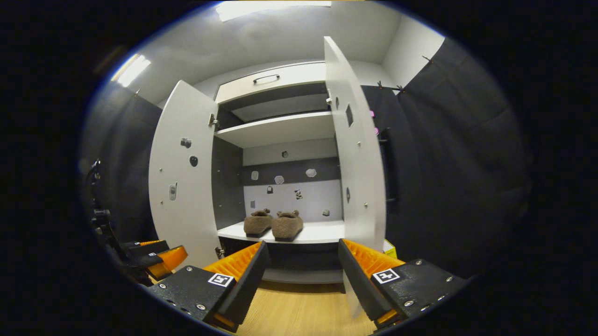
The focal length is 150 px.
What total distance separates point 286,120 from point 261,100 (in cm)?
21.5

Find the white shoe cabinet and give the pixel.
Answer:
(280, 128)

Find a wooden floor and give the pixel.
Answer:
(299,308)

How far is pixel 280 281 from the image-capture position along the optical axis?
1.301ft

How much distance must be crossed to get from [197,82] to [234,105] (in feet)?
7.224

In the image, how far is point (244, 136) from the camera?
616 millimetres

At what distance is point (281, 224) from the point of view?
402 mm

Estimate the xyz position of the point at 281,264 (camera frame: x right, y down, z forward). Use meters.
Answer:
(-0.080, 0.451, 0.523)

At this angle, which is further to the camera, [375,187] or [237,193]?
[237,193]

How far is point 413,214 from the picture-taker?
27.72 inches

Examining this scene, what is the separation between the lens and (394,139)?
0.840 m

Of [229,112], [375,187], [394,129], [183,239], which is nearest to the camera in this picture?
[375,187]

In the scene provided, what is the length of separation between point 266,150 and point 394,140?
0.817 meters

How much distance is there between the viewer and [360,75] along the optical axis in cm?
147.2

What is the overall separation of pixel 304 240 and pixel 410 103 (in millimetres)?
1250

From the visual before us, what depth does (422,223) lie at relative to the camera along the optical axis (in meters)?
0.661

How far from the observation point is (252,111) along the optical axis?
688mm

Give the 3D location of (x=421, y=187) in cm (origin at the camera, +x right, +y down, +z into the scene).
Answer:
(77.2, 11.8, 71.9)

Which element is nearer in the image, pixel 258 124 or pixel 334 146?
pixel 258 124
